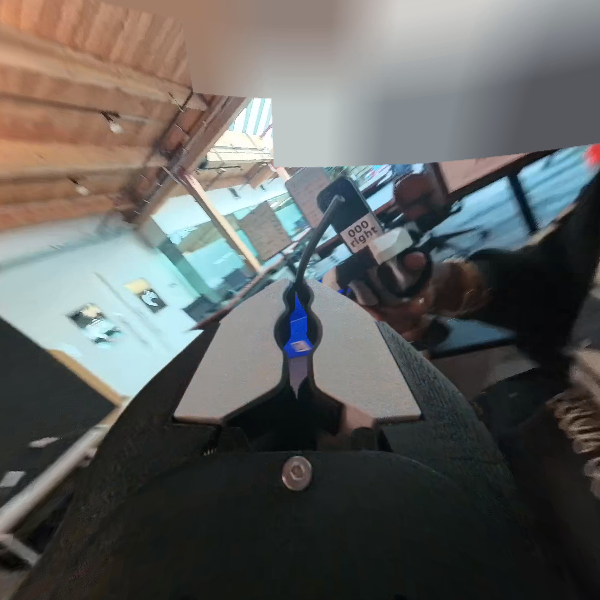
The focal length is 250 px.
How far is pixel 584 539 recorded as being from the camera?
0.164 meters

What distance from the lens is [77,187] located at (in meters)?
3.684

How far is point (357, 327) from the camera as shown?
93 millimetres

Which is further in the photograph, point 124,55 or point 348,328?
point 124,55

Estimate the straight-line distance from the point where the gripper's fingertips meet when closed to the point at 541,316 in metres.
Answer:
0.307

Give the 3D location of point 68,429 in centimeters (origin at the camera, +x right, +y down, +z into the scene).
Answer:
(-46.1, 25.8, 50.1)

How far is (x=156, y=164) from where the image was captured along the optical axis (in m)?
4.232

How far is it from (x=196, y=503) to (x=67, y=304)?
18.203 feet

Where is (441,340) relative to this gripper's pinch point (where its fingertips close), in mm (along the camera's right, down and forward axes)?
(179, 61, 173)

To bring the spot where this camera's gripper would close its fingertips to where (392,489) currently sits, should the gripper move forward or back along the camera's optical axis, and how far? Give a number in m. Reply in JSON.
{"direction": "back", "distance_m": 0.096}

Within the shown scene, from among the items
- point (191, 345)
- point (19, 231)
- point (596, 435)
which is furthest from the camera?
point (19, 231)

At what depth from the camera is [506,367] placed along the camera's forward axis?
32.8cm

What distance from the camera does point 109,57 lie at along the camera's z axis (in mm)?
2605

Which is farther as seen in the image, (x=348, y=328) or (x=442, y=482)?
(x=348, y=328)

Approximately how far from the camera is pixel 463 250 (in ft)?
6.965

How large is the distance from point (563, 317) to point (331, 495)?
0.351 meters

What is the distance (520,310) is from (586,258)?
77 mm

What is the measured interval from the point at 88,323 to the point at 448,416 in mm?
5511

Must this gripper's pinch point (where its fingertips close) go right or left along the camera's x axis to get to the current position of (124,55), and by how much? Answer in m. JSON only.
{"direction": "left", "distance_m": 1.869}

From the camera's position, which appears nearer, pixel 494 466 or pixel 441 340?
pixel 494 466

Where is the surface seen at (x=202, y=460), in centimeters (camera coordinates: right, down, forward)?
(-2.0, 3.3, 5.1)

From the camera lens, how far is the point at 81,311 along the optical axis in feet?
13.844

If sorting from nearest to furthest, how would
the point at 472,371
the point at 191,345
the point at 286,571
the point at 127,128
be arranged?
the point at 286,571 < the point at 191,345 < the point at 472,371 < the point at 127,128

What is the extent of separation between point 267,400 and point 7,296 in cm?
549.6

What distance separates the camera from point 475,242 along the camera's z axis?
209.6cm

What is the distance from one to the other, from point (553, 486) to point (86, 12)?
3.858 m

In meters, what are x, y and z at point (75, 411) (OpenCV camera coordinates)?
(-0.465, 0.232, 0.523)
